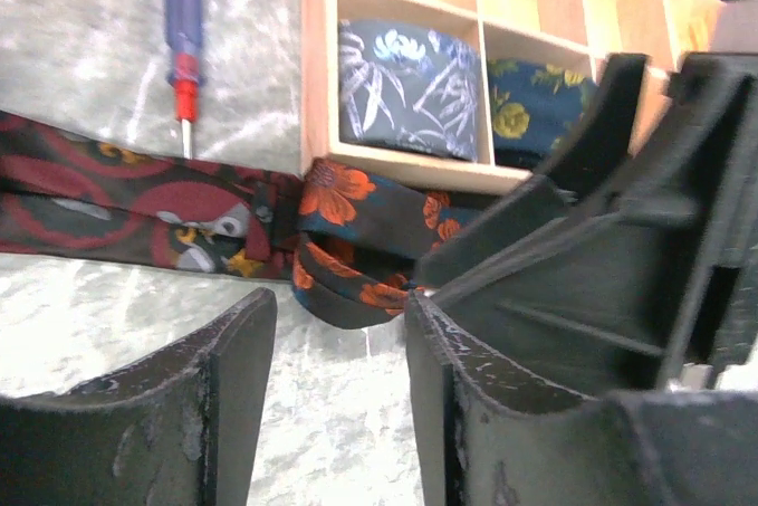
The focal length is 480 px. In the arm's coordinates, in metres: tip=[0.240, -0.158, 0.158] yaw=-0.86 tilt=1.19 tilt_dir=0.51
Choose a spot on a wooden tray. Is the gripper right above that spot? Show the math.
Wooden tray: pixel (558, 17)
Going straight down, the gripper lands at: (236, 328)
Gap right in the image ≈ 0.240 m
Gap up in the image ≈ 0.263 m
Image right, in the arm's axes = (cos(yaw), sin(yaw)) = (cos(-0.86), sin(-0.86)) = (0.652, -0.758)
Image up, in the arm's axes = (-sin(yaw), cos(yaw)) = (0.758, 0.652)
Move = gap right × image right + gap up × image up = 0.240 × (0.652, -0.758) + 0.263 × (0.758, 0.652) = (0.356, -0.010) m
Target = tip + move = (0.240, -0.158) + (0.356, -0.010) = (0.596, -0.168) m
Distance to move = √(0.356² + (-0.010)²) = 0.356 m
Lined up (within 0.02 m)? 0.356 ≥ 0.02, so no
